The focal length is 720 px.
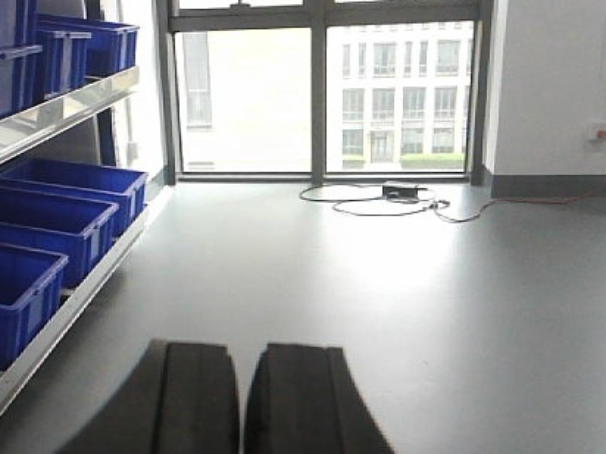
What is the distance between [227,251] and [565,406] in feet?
4.562

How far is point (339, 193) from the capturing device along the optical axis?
138.18 inches

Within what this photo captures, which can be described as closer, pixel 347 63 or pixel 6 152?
pixel 6 152

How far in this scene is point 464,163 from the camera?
3580 millimetres

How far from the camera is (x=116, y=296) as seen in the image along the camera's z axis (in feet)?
7.957

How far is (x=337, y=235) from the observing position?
2.944 metres

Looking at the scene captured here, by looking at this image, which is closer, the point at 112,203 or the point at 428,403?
the point at 428,403

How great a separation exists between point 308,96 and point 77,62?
159.6cm

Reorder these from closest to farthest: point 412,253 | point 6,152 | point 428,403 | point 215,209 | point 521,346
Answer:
point 6,152, point 428,403, point 521,346, point 412,253, point 215,209

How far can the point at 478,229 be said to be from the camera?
2.990 meters

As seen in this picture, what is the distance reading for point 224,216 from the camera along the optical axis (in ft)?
10.531

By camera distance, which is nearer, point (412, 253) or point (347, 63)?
point (412, 253)

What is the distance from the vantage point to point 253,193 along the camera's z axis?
3.558 metres

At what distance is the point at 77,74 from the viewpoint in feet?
7.203

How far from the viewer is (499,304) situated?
7.617 feet

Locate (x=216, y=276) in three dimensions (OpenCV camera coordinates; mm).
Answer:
(-306, 178, 2563)

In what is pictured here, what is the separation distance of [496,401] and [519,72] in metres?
1.866

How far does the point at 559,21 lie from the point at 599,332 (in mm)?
1575

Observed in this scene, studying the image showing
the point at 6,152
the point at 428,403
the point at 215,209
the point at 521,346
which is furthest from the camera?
the point at 215,209

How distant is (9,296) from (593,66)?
8.359 feet

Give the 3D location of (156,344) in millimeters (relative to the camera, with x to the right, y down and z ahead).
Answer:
(-24, 19, 116)

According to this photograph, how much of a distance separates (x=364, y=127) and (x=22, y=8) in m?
2.132

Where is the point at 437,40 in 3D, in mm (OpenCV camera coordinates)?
(613, -862, 3464)
